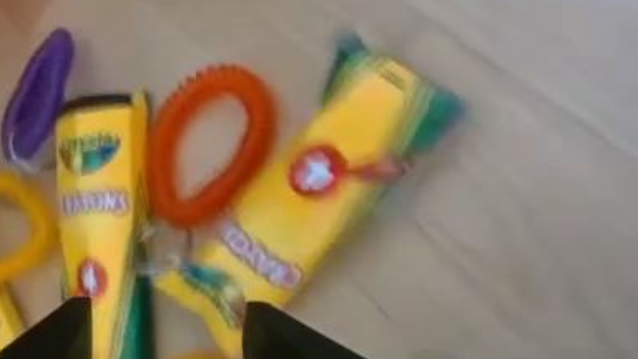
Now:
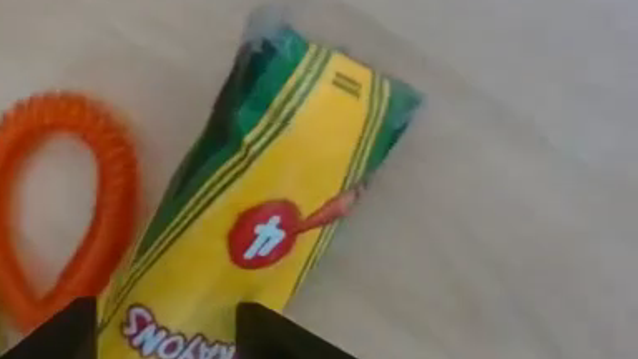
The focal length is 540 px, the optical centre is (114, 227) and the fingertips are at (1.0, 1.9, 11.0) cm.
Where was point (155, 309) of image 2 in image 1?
[239, 215]
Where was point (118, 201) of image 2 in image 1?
[253, 148]
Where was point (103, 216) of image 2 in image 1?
[240, 158]
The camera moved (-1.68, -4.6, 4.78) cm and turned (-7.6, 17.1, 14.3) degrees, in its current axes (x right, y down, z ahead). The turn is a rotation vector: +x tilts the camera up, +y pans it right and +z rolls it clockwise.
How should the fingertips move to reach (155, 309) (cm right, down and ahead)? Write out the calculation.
Match in image 1: (239, 215)
Lens distortion: small
With the camera's turn undone = (239, 215) rotated by (7.6, -17.1, -14.3) degrees = (62, 134)
Shift in y = 134 - 309 = -175 px
Pixels from centre = 134 - 227 = -93 px
Depth = (focal length * move down - pixels from centre * move ahead) / shift = (540 * (-4.6) - (-93) * 4.78) / (-175) = (-2484 - (-444.54)) / (-175) = -2039.46 / (-175) = 11.7 cm
Right of the camera = (x - centre x) * depth / focal length = (155 - 114) * 11.7 / 540 = 0.9 cm
Down from the camera = (y - centre y) * depth / focal length = (309 - 227) * 11.7 / 540 = 1.8 cm
Offset = (right, down, depth) - fingertips = (0.9, 1.8, 11.7) - (1.0, 1.9, 11.0) = (-0.1, -0.1, 0.7) cm
Between the fingers? maybe
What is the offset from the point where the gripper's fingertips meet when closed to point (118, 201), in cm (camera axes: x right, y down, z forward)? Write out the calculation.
Match in image 1: (253, 148)
Lens distortion: small
With the camera's turn undone = (253, 148) rotated by (7.6, -17.1, -14.3) degrees = (59, 64)
Shift in y = 64 - 201 = -137 px
Pixels from centre = 64 - 227 = -163 px
Depth = (focal length * move down - pixels from centre * move ahead) / shift = (540 * (-4.6) - (-163) * 4.78) / (-137) = (-2484 - (-779.14)) / (-137) = -1704.86 / (-137) = 12.4 cm
Right of the camera = (x - centre x) * depth / focal length = (118 - 114) * 12.4 / 540 = 0.1 cm
Down from the camera = (y - centre y) * depth / focal length = (201 - 227) * 12.4 / 540 = -0.6 cm
Offset = (right, down, depth) - fingertips = (0.1, -0.6, 12.4) - (1.0, 1.9, 11.0) = (-0.9, -2.5, 1.4) cm
Between the fingers? no
